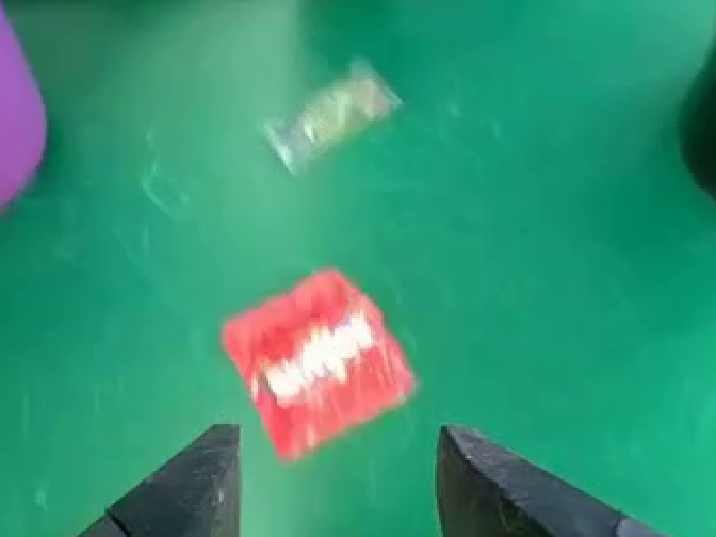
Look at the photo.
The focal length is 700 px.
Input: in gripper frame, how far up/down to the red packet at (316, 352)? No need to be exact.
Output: You'd move 3 inches down.
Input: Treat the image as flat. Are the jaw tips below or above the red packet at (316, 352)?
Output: In the image, the jaw tips are below the red packet at (316, 352).
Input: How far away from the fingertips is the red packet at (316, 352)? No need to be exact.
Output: 10 inches, roughly.
